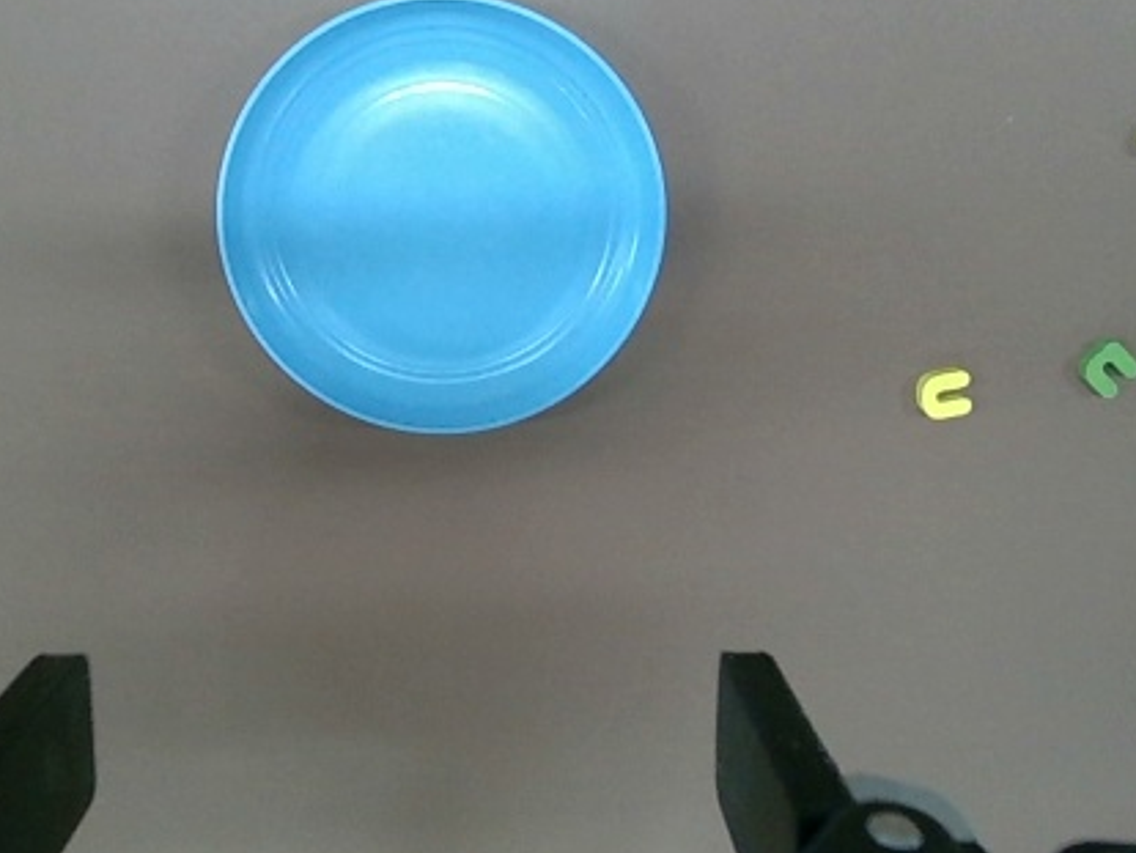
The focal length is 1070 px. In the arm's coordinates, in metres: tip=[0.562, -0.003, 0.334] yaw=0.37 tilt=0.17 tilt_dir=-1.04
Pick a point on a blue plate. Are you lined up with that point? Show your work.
Blue plate: at (445, 201)
Where the gripper would land: (430, 227)
Gap right in the image: about 0.007 m
Gap up in the image: about 0.011 m
Image right, in the arm's axes = (cos(yaw), sin(yaw)) = (cos(0.37), sin(0.37)) = (0.932, 0.362)
Image up, in the arm's axes = (-sin(yaw), cos(yaw)) = (-0.362, 0.932)
Move = gap right * image right + gap up * image up = 0.007 * (0.932, 0.362) + 0.011 * (-0.362, 0.932) = (0.003, 0.013) m
Goal = tip + move = (0.562, -0.003) + (0.003, 0.013) = (0.565, 0.010) m
Length of the move = sqrt(0.003^2 + 0.013^2) = 0.013 m
Lined up (within 0.02 m)? 0.013 < 0.02, so yes
